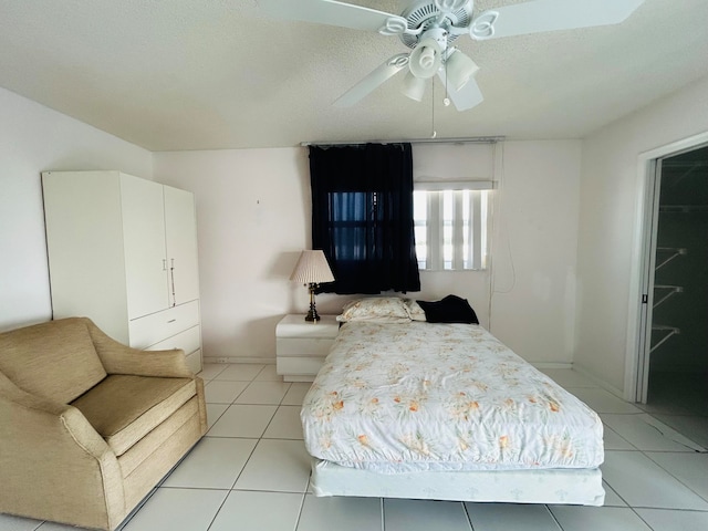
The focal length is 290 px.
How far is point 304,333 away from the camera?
2.88m

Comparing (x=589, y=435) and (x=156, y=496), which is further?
(x=156, y=496)

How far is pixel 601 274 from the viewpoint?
2787mm

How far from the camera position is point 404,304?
2.88m

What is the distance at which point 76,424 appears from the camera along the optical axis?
1340 mm

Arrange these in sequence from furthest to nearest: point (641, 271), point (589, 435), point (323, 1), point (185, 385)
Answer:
point (641, 271)
point (185, 385)
point (589, 435)
point (323, 1)

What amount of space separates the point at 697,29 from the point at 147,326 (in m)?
3.99

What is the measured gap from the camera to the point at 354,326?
2646mm

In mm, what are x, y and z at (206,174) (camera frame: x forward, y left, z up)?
(3312, 1663, 1028)

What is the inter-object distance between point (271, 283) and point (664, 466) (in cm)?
338

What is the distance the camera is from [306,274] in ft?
9.32

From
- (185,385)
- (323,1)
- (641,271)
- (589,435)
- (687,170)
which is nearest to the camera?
(323,1)

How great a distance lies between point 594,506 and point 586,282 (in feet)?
7.13

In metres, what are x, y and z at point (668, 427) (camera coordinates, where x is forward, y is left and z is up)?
(2.16, -2.31, -1.19)

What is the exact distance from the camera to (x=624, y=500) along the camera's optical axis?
61.6 inches

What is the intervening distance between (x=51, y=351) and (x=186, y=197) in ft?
5.56

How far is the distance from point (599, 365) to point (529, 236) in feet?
4.58

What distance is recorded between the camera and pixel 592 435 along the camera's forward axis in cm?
131

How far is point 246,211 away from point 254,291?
35.6 inches

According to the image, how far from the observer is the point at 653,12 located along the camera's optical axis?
1390 millimetres

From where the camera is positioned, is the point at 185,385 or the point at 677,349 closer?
the point at 185,385

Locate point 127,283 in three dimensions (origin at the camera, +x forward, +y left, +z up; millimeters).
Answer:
(2256, 1735, -140)

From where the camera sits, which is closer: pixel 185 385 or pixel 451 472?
pixel 451 472
